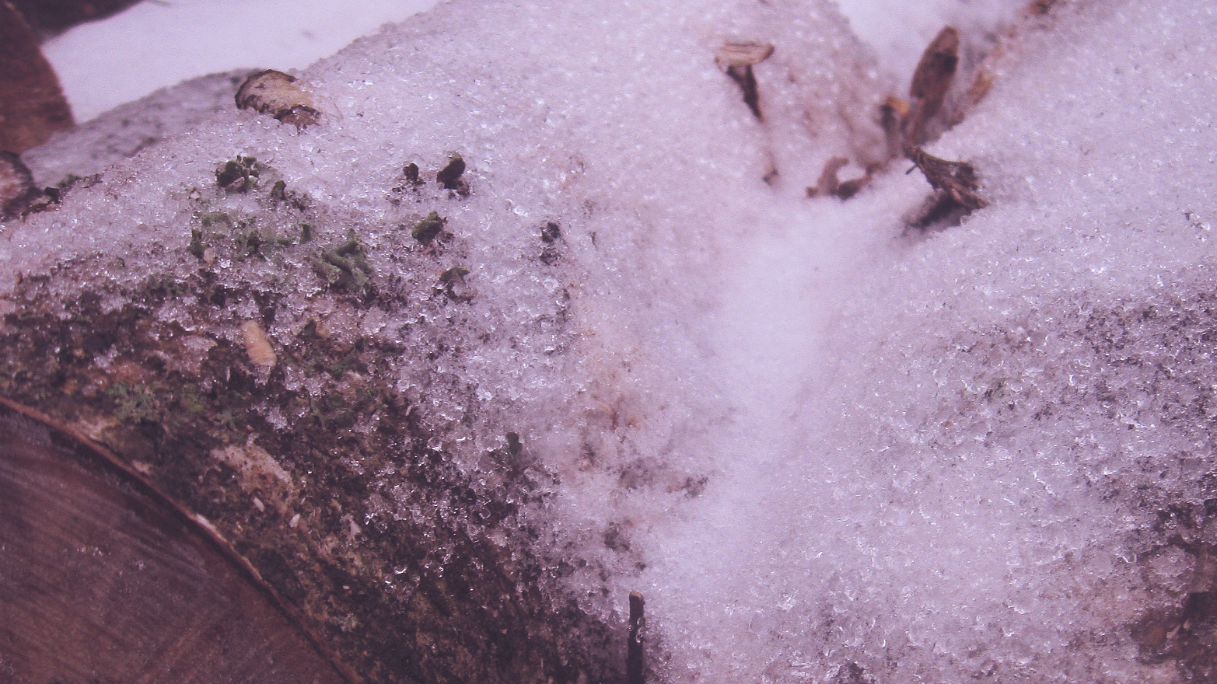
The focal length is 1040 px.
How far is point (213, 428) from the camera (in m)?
0.205
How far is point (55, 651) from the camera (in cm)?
20.0
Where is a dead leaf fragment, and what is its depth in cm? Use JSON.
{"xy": [932, 82], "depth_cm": 37.6}
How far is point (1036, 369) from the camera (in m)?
0.249
